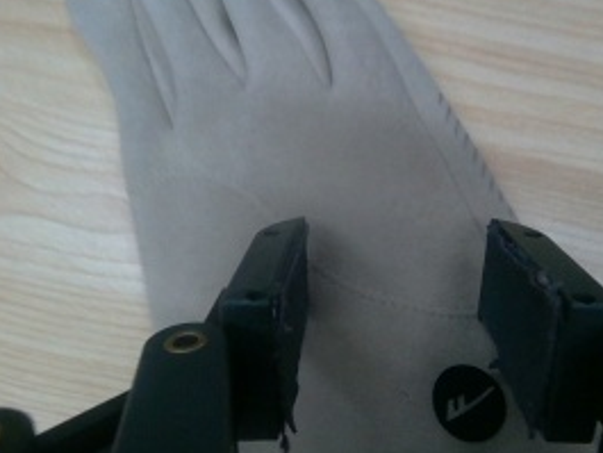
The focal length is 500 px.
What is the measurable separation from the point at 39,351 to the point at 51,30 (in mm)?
104

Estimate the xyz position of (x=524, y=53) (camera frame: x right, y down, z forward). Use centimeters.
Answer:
(6.8, -5.3, 14.5)

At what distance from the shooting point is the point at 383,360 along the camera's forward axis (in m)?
0.094

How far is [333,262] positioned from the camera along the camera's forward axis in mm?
103

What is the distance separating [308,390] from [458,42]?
11.4cm

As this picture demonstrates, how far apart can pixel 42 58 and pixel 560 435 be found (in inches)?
6.74

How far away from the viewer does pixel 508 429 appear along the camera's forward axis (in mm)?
83

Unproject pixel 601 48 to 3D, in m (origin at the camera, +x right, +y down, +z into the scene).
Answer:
(0.092, -0.054, 0.143)

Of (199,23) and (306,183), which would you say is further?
(199,23)

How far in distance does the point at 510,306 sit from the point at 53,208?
11.6 cm

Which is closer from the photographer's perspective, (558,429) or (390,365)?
(558,429)

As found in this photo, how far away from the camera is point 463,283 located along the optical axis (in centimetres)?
9.8

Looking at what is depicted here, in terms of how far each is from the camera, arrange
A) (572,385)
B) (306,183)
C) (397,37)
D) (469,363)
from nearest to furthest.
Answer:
(572,385), (469,363), (306,183), (397,37)

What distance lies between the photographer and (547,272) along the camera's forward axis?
72mm

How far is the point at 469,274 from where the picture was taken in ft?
0.324

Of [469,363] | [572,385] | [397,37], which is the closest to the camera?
[572,385]

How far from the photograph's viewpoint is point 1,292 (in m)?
0.127

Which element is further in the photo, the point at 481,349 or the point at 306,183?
the point at 306,183

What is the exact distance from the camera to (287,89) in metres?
0.131

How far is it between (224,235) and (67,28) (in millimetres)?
103

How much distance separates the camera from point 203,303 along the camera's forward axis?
0.103 meters

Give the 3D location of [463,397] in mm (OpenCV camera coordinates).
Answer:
(29, 31, 86)

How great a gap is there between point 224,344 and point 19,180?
0.103 m
